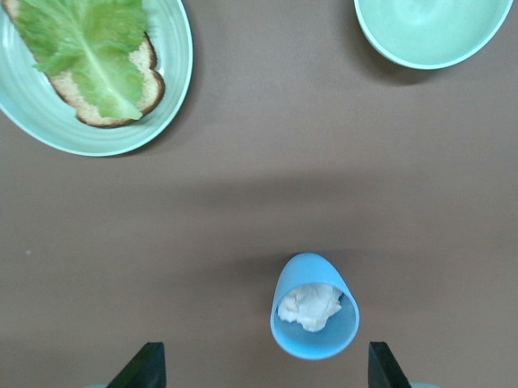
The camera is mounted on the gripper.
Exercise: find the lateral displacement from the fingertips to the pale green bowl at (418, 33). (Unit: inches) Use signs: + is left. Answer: -5.3
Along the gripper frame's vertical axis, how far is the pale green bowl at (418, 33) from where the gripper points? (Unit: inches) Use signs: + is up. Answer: 8.9
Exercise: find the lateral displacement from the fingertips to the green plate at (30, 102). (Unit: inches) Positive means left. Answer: 9.5
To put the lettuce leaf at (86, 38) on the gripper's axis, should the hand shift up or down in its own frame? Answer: up
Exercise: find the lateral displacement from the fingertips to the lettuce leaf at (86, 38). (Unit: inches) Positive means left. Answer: 6.6
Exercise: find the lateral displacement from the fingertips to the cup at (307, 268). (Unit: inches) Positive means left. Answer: -1.1
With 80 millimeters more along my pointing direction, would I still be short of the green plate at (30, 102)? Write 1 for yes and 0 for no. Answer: 1
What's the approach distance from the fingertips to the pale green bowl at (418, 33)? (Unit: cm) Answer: 18.8
